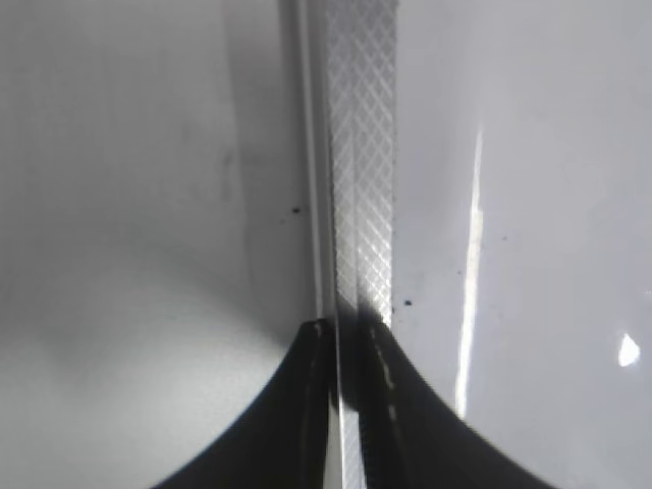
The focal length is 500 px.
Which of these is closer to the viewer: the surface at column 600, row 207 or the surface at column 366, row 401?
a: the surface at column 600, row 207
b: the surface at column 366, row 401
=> b
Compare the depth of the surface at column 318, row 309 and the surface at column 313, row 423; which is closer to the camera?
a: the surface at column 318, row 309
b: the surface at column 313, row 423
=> b
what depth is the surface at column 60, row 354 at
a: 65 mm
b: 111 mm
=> b
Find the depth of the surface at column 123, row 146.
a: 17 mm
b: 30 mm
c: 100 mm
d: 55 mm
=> c
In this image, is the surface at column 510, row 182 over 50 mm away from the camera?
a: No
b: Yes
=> b
